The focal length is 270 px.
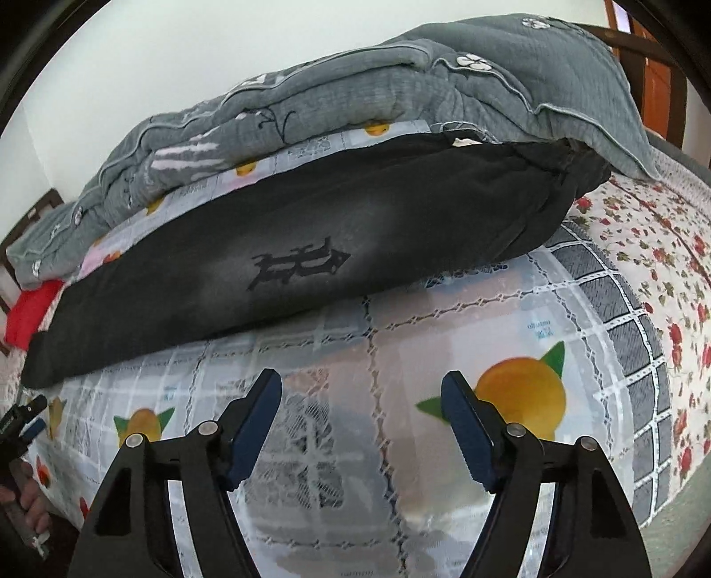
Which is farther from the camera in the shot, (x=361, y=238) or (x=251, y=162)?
(x=251, y=162)

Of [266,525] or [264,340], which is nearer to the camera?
[266,525]

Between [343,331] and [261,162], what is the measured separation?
16.29 inches

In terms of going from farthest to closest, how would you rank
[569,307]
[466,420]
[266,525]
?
[569,307]
[266,525]
[466,420]

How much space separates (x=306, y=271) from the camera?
0.16 m

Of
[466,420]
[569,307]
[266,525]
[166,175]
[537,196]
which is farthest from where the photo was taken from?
[166,175]

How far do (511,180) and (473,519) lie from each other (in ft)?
0.71

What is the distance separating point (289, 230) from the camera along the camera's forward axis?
0.21m

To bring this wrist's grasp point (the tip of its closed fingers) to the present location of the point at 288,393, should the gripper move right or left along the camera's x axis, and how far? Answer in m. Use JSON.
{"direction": "left", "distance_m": 0.041}

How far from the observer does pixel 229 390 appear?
0.490 ft

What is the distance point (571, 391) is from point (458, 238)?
0.368ft

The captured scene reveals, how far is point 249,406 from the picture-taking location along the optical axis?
79mm

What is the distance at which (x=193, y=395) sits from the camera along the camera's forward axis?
151 millimetres

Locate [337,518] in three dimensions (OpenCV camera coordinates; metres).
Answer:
(-0.011, 0.104, 0.102)

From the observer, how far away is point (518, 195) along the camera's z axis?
159 mm

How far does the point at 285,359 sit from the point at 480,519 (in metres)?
0.14

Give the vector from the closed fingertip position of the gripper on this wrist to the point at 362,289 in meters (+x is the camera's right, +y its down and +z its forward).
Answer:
(0.000, -0.045, 0.030)

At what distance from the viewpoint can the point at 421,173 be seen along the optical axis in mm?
198

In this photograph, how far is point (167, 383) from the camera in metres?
0.16

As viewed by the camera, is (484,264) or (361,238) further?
(361,238)

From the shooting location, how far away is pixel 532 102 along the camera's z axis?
0.969 feet

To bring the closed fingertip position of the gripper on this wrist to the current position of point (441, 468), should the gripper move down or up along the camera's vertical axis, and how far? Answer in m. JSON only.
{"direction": "down", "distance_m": 0.039}

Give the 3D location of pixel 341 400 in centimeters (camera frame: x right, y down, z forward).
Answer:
(-1.0, 4.9, 13.4)

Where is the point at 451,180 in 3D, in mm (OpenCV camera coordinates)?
(67, -91, 181)

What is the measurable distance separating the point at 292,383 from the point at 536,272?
0.553 feet

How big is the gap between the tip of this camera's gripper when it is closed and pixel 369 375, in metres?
0.01

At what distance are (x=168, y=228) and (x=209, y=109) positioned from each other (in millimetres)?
272
